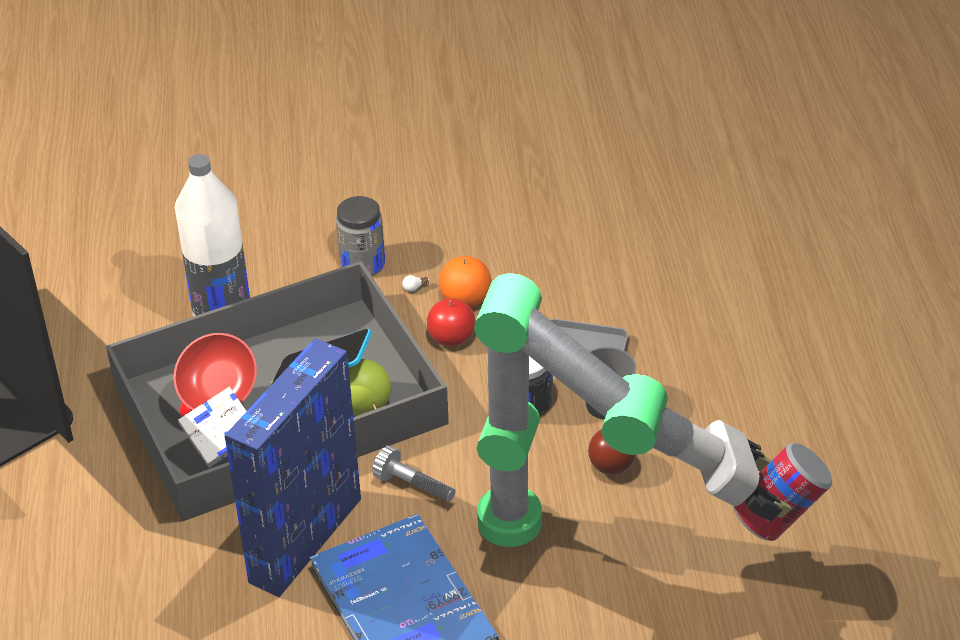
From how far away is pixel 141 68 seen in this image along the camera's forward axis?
3.353 m

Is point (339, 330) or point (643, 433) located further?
point (339, 330)

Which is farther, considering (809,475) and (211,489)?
(211,489)

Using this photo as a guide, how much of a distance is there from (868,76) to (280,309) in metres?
1.149

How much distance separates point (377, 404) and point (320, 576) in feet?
0.964

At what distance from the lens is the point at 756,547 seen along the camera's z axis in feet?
8.288

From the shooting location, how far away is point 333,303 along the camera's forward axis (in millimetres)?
2872

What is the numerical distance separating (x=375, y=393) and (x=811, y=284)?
713mm

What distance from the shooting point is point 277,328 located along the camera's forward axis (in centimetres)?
285.1

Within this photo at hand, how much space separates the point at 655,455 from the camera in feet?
8.698

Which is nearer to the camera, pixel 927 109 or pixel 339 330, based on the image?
pixel 339 330

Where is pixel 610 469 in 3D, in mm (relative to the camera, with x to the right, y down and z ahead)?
(178, 204, 2591)

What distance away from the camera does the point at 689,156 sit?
10.300 ft

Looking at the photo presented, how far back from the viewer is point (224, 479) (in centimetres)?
256.5

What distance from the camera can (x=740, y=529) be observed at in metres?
2.550

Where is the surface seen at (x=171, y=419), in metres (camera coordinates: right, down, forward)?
(-0.441, 0.142, 2.717)

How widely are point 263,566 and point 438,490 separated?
0.268 metres
